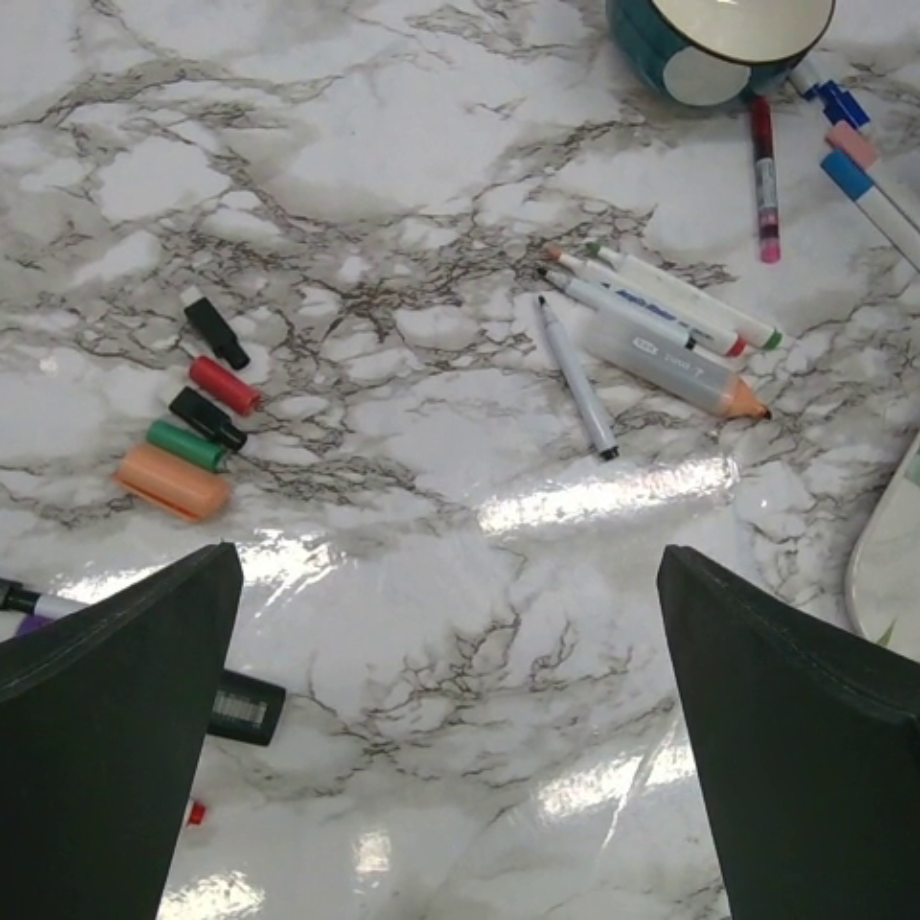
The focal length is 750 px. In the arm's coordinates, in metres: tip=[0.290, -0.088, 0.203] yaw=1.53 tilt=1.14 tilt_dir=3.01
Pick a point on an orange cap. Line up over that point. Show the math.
Orange cap: pixel (154, 474)
Where the gripper would land: (379, 619)
Error right in the image: about -0.094 m
Error up in the image: about 0.055 m
Image right, in the arm's axes = (cos(yaw), sin(yaw)) = (cos(1.53), sin(1.53)) = (0.041, 0.999)
Image up, in the arm's axes = (-sin(yaw), cos(yaw)) = (-0.999, 0.041)
Move = error right * image right + error up * image up = -0.094 * (0.041, 0.999) + 0.055 * (-0.999, 0.041) = (-0.059, -0.092) m
New position = tip + move = (0.290, -0.088) + (-0.059, -0.092) = (0.231, -0.180) m
Distance to move = sqrt((-0.059)^2 + (-0.092)^2) = 0.109 m
Already lined up (within 0.02 m)? 0.109 >= 0.02, so no
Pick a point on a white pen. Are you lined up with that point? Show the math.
White pen: pixel (597, 420)
Where the gripper would land: (379, 619)
Error right in the image: about 0.099 m
Error up in the image: about 0.094 m
Image right, in the arm's axes = (cos(yaw), sin(yaw)) = (cos(1.53), sin(1.53)) = (0.041, 0.999)
Image up, in the arm's axes = (-sin(yaw), cos(yaw)) = (-0.999, 0.041)
Move = error right * image right + error up * image up = 0.099 * (0.041, 0.999) + 0.094 * (-0.999, 0.041) = (-0.090, 0.103) m
New position = tip + move = (0.290, -0.088) + (-0.090, 0.103) = (0.200, 0.015) m
Distance to move = sqrt((-0.090)^2 + 0.103^2) = 0.137 m
Lined up (within 0.02 m)? 0.137 >= 0.02, so no
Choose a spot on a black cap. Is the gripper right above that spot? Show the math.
Black cap: pixel (204, 317)
Where the gripper would land: (379, 619)
Error right in the image: about -0.082 m
Error up in the image: about 0.128 m
Image right, in the arm's axes = (cos(yaw), sin(yaw)) = (cos(1.53), sin(1.53)) = (0.041, 0.999)
Image up, in the arm's axes = (-sin(yaw), cos(yaw)) = (-0.999, 0.041)
Move = error right * image right + error up * image up = -0.082 * (0.041, 0.999) + 0.128 * (-0.999, 0.041) = (-0.131, -0.077) m
New position = tip + move = (0.290, -0.088) + (-0.131, -0.077) = (0.159, -0.165) m
Distance to move = sqrt((-0.131)^2 + (-0.077)^2) = 0.152 m
Lined up (within 0.02 m)? 0.152 >= 0.02, so no
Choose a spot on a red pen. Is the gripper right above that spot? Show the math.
Red pen: pixel (763, 125)
Where the gripper would land: (379, 619)
Error right in the image: about 0.203 m
Error up in the image: about 0.273 m
Image right, in the arm's axes = (cos(yaw), sin(yaw)) = (cos(1.53), sin(1.53)) = (0.041, 0.999)
Image up, in the arm's axes = (-sin(yaw), cos(yaw)) = (-0.999, 0.041)
Move = error right * image right + error up * image up = 0.203 * (0.041, 0.999) + 0.273 * (-0.999, 0.041) = (-0.264, 0.214) m
New position = tip + move = (0.290, -0.088) + (-0.264, 0.214) = (0.026, 0.126) m
Distance to move = sqrt((-0.264)^2 + 0.214^2) = 0.340 m
Lined up (within 0.02 m)? 0.340 >= 0.02, so no
